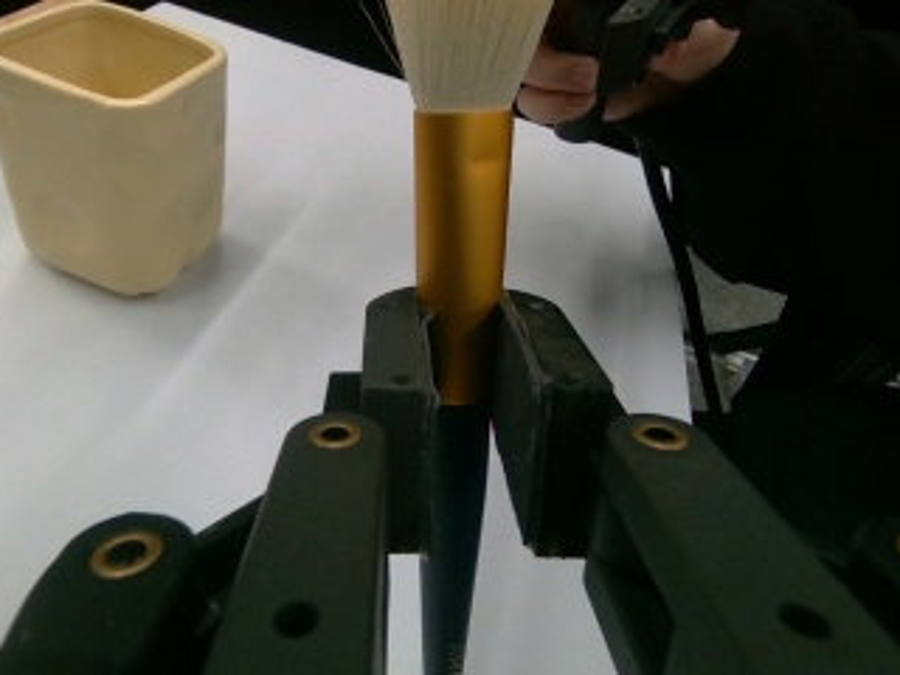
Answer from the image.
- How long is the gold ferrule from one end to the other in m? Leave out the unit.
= 0.042
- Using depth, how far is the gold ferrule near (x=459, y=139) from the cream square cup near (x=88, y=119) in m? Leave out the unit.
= 0.215
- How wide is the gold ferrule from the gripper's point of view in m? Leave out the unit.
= 0.013
